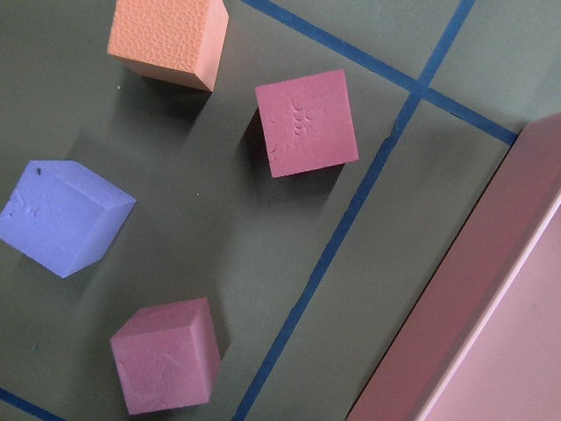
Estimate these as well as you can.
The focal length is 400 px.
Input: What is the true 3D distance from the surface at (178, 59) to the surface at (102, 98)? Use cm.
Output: 10.1 centimetres
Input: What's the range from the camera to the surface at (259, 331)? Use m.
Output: 0.350 metres
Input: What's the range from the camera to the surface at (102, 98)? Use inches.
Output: 13.0 inches
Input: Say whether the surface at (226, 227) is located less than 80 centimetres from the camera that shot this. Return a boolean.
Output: true
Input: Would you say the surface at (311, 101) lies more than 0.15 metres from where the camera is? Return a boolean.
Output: true
